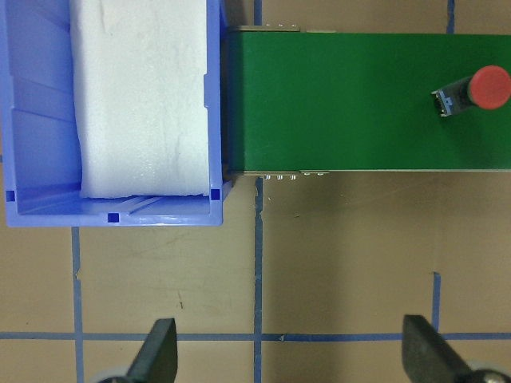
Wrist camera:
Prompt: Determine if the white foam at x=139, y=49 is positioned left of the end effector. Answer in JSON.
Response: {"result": true}

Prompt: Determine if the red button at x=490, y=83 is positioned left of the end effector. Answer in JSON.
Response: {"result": false}

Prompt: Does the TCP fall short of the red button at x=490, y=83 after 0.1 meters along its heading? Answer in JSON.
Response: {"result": true}

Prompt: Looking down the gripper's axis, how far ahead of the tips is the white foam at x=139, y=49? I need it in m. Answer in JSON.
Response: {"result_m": 0.294}

